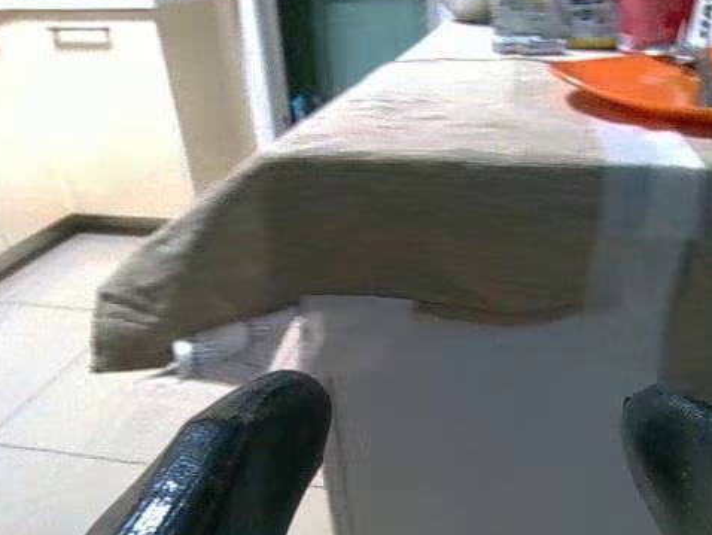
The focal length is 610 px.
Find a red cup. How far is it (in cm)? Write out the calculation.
Location: (651, 12)
Edge pixels: (620, 20), (685, 20)
Size in pixels = 685 - 620 = 65 px
Real size: about 6.2 cm
Depth = focal length * real size / size in pixels = 610 * 6.2 / 65 = 58.2 cm
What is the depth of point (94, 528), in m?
0.06
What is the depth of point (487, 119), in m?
0.36
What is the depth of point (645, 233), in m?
0.30
